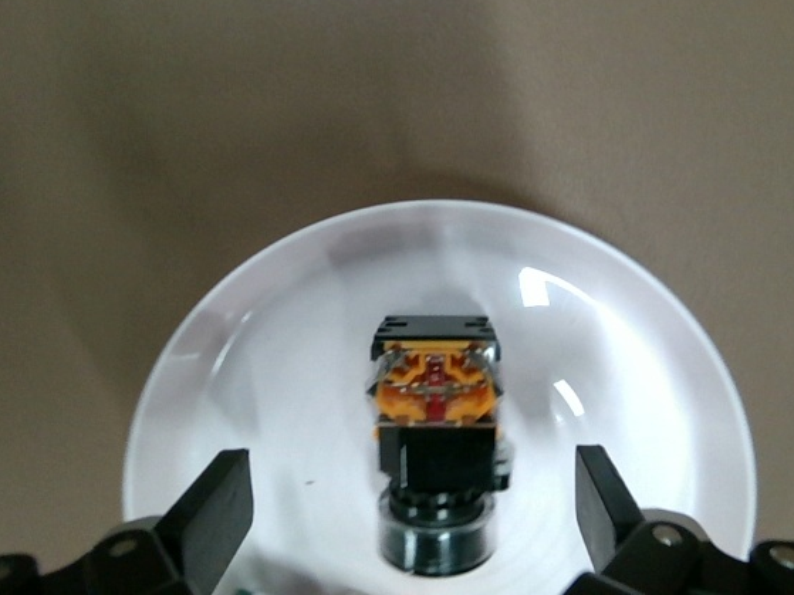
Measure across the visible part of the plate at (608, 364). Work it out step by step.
Real size ≈ 17.1 cm
Opposite edges: (142, 397), (737, 397)
Apparent size = 737 − 142 = 595 px
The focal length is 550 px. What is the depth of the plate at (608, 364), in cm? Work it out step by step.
Distance from the camera = focal length × real size / apparent size = 550 × 17.1 / 595 = 15.8 cm
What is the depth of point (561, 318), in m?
0.17
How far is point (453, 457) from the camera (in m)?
0.15
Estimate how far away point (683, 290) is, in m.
0.17
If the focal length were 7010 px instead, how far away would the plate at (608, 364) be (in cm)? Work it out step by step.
Distance from the camera = focal length × real size / apparent size = 7010 × 17.1 / 595 = 201.5 cm
